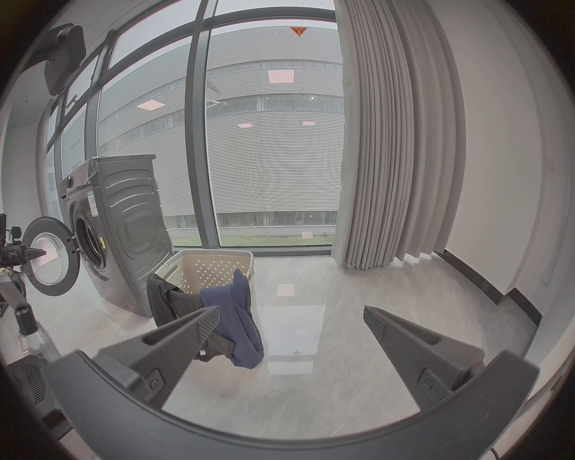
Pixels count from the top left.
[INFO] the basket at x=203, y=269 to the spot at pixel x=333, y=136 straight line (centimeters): 115.7
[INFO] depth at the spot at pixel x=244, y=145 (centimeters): 100.8
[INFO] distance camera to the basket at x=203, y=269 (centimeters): 68.2
